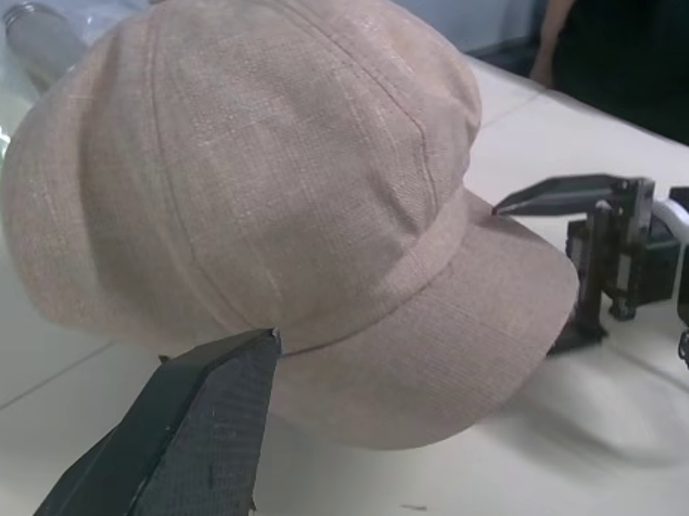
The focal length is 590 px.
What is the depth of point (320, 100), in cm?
15.9
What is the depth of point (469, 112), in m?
0.217
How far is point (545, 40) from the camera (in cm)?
86.4
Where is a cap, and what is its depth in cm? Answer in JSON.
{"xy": [250, 165], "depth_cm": 15.7}
